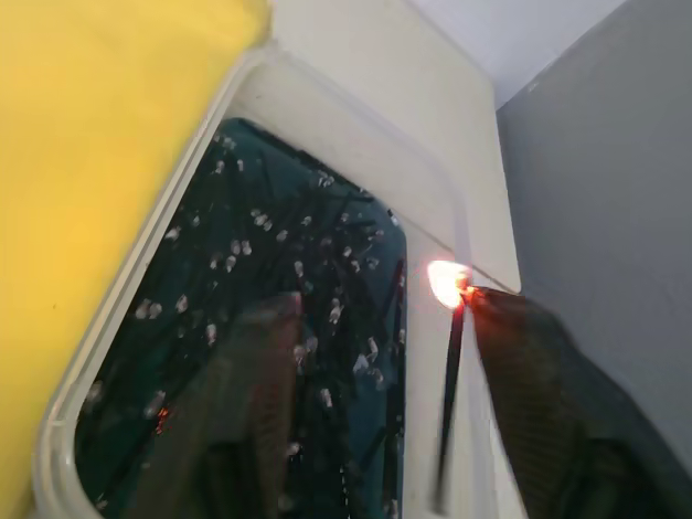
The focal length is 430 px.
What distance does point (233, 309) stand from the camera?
0.17 metres

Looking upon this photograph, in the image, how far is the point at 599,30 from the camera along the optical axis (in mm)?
560

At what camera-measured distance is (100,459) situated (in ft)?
0.40

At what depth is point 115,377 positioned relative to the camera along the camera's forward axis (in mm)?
136

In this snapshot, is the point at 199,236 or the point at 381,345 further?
the point at 381,345

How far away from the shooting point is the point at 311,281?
207mm

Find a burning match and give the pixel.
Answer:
(448, 383)

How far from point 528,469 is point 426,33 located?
57.0 centimetres

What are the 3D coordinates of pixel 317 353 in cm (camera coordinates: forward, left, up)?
(19.0, 1.3, -4.2)

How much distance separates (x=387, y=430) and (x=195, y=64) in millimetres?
204

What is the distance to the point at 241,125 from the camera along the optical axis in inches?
8.76

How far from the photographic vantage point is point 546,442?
0.07 m

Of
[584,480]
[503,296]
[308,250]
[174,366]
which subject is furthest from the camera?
[308,250]

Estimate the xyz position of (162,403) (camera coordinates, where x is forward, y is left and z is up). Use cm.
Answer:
(14.1, 6.1, -4.8)

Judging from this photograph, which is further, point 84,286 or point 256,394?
point 84,286

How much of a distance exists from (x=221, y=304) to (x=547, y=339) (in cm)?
12.9

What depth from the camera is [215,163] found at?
20.1 cm

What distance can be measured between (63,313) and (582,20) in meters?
0.69
